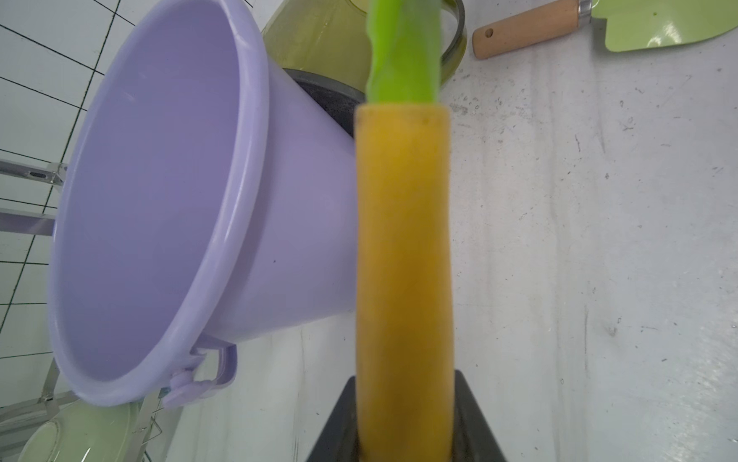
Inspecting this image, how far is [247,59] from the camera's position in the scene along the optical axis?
4.58 inches

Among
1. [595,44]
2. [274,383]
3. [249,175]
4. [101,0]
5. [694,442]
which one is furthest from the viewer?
[101,0]

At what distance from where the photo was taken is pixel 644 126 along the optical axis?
177 millimetres

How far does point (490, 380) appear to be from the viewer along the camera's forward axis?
206mm

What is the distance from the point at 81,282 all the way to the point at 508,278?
0.293 meters

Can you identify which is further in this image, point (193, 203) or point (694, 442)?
point (193, 203)

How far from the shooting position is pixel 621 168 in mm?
180

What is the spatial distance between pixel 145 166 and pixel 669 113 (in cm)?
36.8

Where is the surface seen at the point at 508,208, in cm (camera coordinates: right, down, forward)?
(11.1, -1.6, 21.5)

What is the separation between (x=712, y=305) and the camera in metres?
0.150

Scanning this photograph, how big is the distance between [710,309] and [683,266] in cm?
2.5

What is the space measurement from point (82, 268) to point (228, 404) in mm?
222

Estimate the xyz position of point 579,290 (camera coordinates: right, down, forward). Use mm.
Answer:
(145, 39, 184)

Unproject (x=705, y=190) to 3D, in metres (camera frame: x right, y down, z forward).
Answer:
(0.208, -0.023, 0.157)

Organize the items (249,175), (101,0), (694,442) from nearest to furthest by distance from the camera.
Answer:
(249,175) → (694,442) → (101,0)

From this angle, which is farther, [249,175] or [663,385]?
[663,385]

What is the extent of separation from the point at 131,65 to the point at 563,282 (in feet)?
1.053

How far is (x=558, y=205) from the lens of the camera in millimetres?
197

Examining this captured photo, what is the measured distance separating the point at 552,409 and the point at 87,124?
354 mm

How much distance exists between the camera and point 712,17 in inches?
6.28

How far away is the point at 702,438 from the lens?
0.146 m

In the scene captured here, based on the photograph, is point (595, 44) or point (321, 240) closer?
point (321, 240)

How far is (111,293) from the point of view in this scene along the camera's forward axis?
20.7 centimetres
